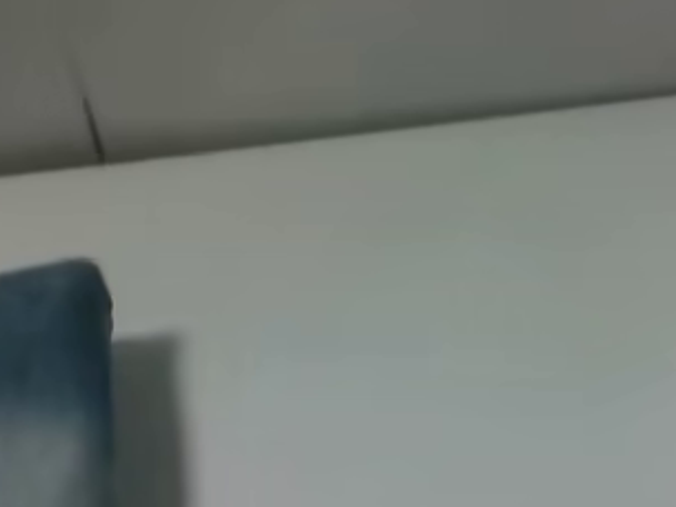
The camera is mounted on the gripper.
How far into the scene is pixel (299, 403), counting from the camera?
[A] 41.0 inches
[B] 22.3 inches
[B] 22.3 inches
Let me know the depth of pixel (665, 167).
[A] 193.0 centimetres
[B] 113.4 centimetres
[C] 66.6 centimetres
[C] 66.6 centimetres
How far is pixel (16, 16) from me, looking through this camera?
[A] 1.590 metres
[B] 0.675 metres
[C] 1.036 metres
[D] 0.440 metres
[B] 0.675 metres
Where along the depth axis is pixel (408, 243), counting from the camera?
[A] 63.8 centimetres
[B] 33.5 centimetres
[A] 63.8 centimetres
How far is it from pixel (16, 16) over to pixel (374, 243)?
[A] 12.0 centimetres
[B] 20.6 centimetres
[B] 20.6 centimetres
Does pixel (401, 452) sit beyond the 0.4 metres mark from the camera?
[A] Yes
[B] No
[A] Yes
